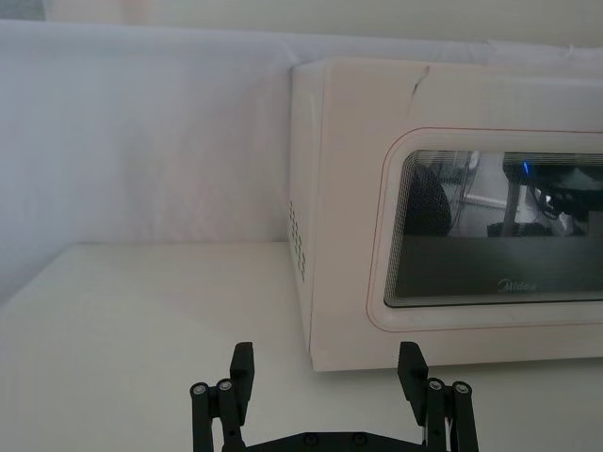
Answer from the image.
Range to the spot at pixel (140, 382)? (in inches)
Estimated at 12.2 inches.
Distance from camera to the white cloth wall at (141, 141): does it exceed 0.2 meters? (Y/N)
Y
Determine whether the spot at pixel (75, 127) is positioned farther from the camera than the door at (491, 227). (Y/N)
Y
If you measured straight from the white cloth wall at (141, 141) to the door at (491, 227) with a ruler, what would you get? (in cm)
About 44.0 centimeters apart.
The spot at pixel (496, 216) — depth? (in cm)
Roughly 27.8 centimeters from the viewpoint.
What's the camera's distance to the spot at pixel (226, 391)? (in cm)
I'd estimate 15.5 centimeters.
